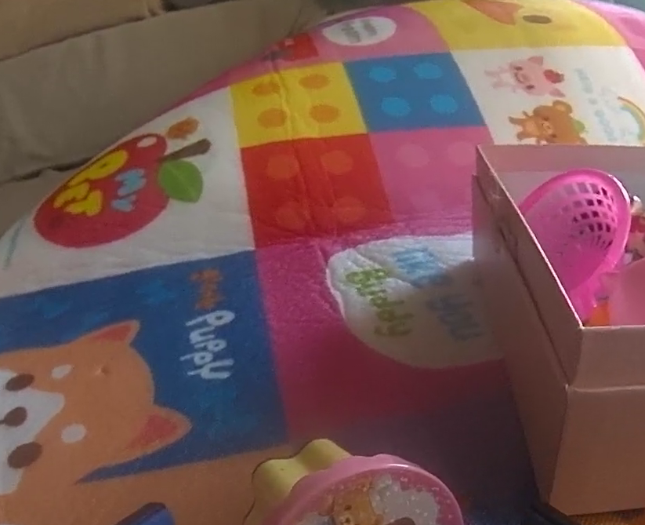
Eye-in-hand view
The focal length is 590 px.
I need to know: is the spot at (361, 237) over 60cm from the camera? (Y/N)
N

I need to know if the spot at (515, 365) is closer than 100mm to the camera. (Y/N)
N

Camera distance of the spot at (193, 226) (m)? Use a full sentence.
Relative to the camera, the spot at (193, 226) sits at a depth of 0.399m.

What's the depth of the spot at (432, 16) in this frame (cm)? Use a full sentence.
The z-distance from the camera to the spot at (432, 16) is 56.2cm.

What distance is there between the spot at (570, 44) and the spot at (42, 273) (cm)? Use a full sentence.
The distance separating the spot at (570, 44) and the spot at (42, 273) is roughly 51.4cm.

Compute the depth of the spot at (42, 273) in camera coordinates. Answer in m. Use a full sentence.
In this image, the depth of the spot at (42, 273) is roughly 0.376m.

